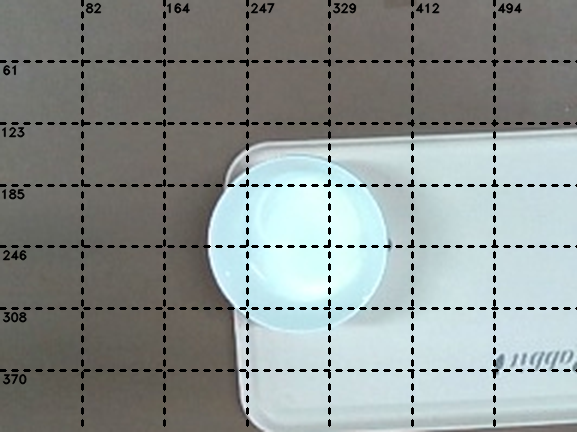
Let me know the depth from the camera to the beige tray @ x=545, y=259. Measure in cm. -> 62 cm
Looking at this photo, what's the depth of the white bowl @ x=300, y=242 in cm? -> 60 cm
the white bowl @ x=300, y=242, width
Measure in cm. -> 12 cm
